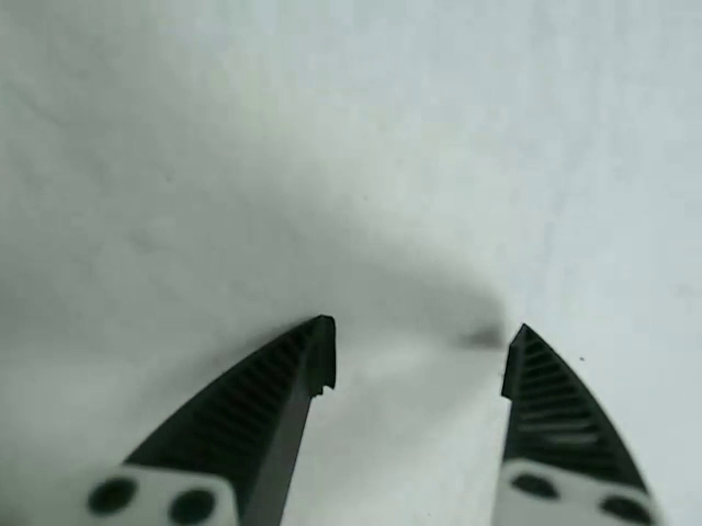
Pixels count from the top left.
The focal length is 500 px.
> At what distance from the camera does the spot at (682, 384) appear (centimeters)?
Roughly 13.6 cm.
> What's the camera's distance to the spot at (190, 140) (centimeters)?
Roughly 11.1 cm.
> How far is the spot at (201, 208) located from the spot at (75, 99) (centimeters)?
Roughly 3.5 cm.
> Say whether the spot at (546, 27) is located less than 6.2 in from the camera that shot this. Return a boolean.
True
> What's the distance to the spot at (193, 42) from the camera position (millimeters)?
Roughly 107 mm.
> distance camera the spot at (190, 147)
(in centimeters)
Roughly 11.2 cm.
